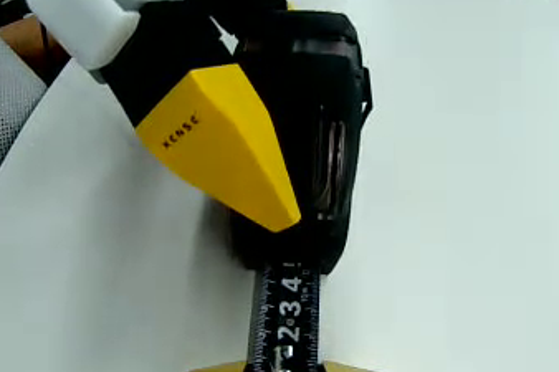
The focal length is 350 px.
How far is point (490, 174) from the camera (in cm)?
16.8
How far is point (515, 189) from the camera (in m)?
0.161
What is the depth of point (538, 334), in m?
0.117
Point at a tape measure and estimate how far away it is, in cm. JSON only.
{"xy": [285, 323], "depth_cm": 11.6}
